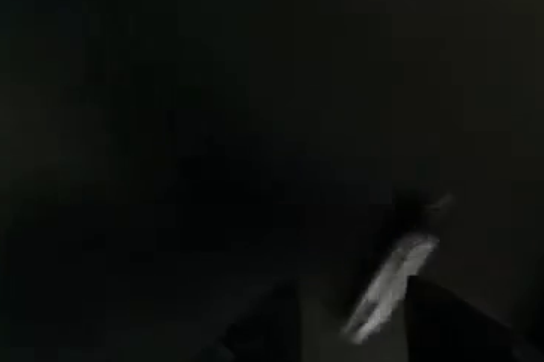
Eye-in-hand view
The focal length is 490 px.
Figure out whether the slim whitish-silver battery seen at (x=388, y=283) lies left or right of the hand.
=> Right.
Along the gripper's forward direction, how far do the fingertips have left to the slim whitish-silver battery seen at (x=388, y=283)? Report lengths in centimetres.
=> 3.0 centimetres.
